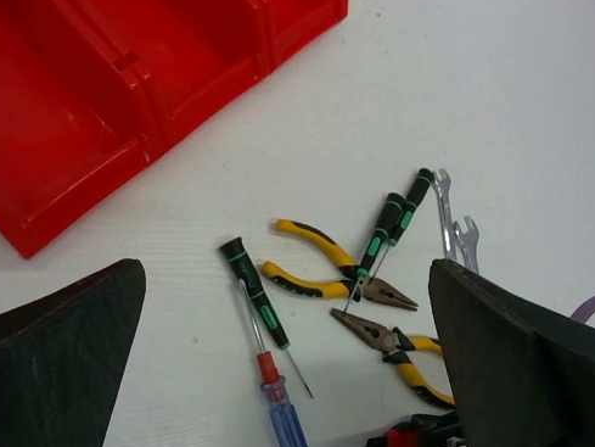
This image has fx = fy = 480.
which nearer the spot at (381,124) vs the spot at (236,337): spot at (236,337)
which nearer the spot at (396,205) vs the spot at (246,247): spot at (246,247)
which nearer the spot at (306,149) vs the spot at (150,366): spot at (150,366)
